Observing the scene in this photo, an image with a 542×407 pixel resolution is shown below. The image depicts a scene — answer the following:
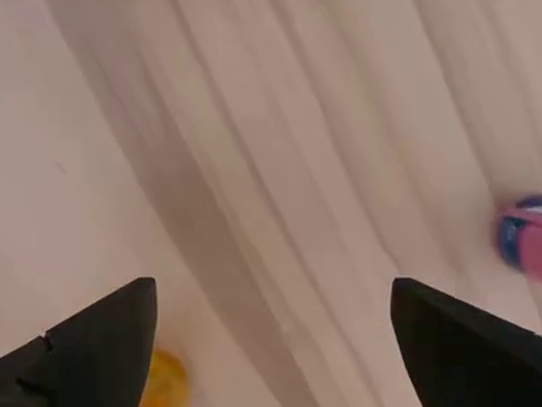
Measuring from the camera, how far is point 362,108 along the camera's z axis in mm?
214

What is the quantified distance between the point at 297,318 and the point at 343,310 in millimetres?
23

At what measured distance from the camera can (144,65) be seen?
0.678ft

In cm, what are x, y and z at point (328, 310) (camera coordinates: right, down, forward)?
(2.7, 5.2, 22.5)

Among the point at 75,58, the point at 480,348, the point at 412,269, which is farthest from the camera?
the point at 412,269

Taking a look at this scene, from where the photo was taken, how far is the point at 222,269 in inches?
8.65

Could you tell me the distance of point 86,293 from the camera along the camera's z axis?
0.217 metres

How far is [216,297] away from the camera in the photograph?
22.1cm

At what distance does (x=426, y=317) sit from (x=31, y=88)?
19.5 centimetres

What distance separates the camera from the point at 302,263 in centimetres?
22.1

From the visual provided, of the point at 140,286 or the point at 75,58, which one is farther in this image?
the point at 75,58

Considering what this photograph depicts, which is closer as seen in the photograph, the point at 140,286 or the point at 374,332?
the point at 140,286

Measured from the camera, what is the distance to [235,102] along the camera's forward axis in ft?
0.691

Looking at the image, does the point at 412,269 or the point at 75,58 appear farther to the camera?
the point at 412,269

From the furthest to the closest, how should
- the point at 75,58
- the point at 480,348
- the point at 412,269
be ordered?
the point at 412,269 → the point at 75,58 → the point at 480,348

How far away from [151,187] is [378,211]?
10.7 cm

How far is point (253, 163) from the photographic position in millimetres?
214

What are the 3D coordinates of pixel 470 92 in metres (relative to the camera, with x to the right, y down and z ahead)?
(0.090, -0.050, 0.216)

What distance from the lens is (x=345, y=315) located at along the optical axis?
8.88 inches

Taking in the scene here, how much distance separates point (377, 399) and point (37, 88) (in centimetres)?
22.2

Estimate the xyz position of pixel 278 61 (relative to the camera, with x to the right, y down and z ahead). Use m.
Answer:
(0.003, -0.064, 0.210)

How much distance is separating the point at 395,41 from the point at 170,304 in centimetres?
16.0

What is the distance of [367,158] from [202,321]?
4.34 inches
